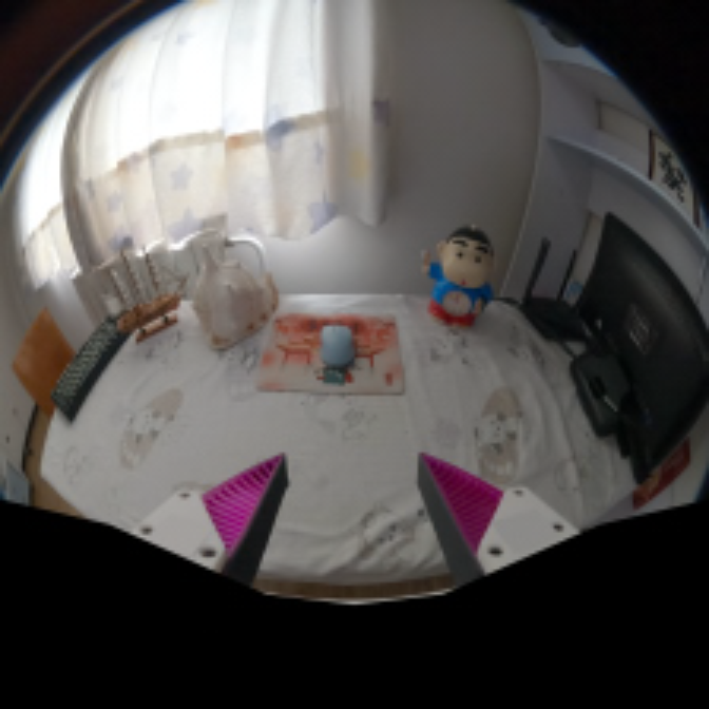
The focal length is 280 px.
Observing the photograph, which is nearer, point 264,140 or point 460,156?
point 264,140

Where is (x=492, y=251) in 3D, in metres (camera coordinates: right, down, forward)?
(0.269, -0.199, 0.469)

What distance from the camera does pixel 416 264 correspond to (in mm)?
810

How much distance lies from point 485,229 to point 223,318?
0.756m

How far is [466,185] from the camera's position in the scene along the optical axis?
618mm

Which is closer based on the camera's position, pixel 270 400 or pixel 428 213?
pixel 270 400

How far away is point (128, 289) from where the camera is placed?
1.416ft

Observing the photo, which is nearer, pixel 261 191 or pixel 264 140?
pixel 264 140

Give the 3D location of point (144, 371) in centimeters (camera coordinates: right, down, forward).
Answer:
(-45.0, 3.9, 46.2)

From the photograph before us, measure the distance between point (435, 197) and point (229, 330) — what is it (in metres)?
0.621

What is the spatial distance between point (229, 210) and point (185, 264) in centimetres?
22.4

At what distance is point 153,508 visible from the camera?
287mm

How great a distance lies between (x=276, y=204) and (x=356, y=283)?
36.2 cm

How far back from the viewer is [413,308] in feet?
2.078

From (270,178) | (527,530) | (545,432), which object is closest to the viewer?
(527,530)

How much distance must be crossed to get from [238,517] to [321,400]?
37.2cm

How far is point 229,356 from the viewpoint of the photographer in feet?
1.672

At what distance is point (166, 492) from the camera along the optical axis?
311 millimetres

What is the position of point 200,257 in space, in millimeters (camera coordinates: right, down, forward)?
(-461, -286, 702)

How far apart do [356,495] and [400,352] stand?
0.938 ft

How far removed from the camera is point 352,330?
1.882 feet

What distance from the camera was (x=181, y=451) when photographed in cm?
36.5

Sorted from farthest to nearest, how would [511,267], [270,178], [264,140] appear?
[511,267] → [270,178] → [264,140]
